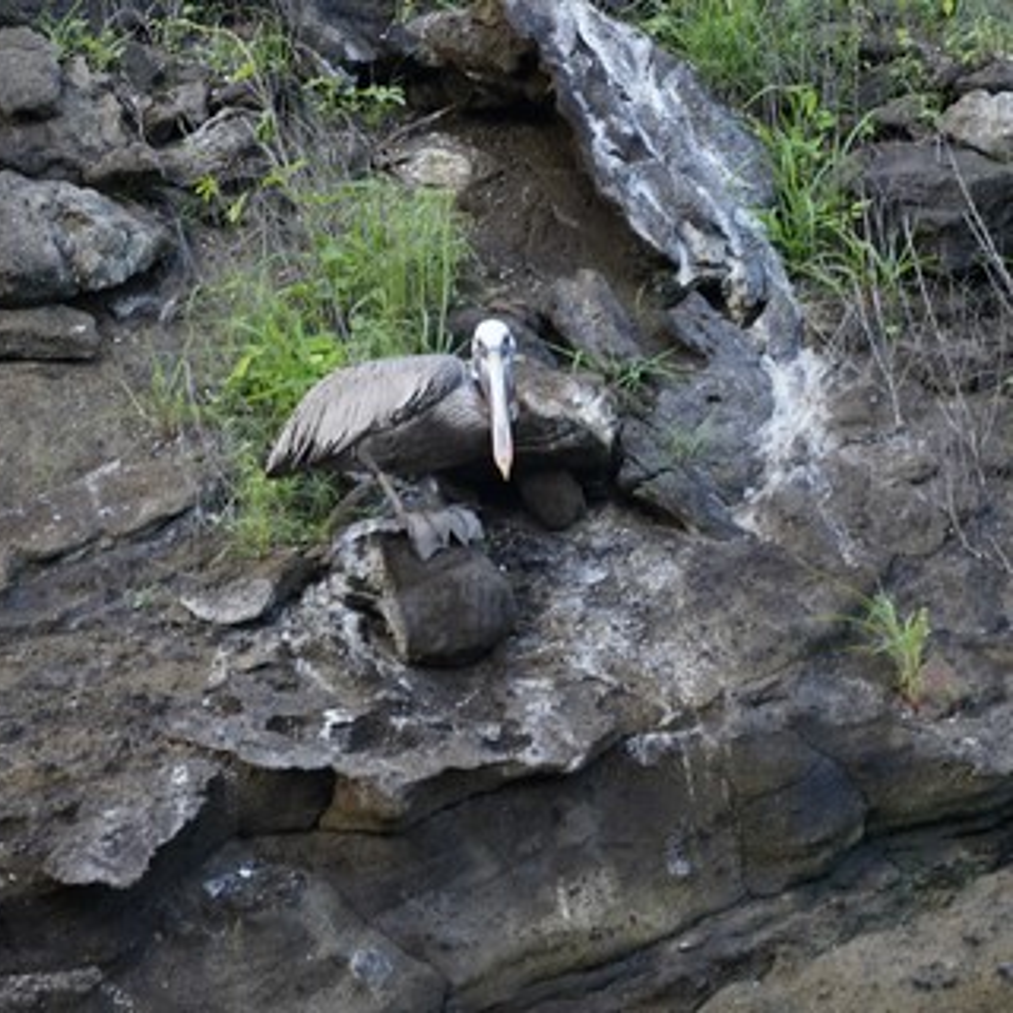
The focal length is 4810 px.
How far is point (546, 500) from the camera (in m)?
12.43
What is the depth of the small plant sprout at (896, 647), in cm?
1152.3
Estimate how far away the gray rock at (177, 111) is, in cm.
1522.7
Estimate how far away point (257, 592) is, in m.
11.97
